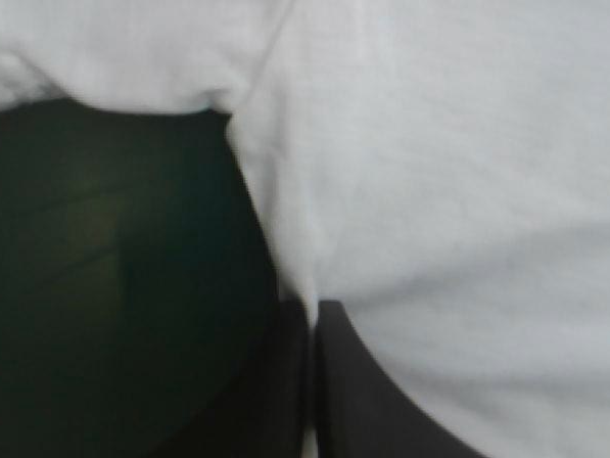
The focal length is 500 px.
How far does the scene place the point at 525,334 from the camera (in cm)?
12.5

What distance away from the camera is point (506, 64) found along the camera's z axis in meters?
0.113

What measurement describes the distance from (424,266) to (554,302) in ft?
0.108

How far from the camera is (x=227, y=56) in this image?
108mm

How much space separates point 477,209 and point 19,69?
0.106 metres

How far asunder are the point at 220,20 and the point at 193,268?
57mm

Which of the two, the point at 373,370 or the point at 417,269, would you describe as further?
the point at 417,269

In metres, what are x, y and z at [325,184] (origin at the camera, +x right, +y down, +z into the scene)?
(0.005, -0.010, 0.117)

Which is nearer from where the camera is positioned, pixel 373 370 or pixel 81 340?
pixel 373 370

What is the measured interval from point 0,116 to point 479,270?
115 millimetres

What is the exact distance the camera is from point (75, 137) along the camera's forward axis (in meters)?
0.114

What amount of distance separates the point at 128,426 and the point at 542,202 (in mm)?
117

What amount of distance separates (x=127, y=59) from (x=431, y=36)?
2.63 inches

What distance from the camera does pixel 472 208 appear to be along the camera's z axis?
0.118 meters

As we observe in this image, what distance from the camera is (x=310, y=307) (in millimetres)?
112

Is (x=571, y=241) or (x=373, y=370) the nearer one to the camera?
(x=373, y=370)

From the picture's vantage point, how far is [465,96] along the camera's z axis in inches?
4.52

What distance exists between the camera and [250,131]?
11.3 centimetres

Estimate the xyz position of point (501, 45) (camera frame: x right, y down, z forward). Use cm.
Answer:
(4.4, -4.1, 11.2)

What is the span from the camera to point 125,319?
12.5cm

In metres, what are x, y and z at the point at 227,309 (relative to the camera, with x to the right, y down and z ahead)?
(-0.019, 0.020, 0.125)
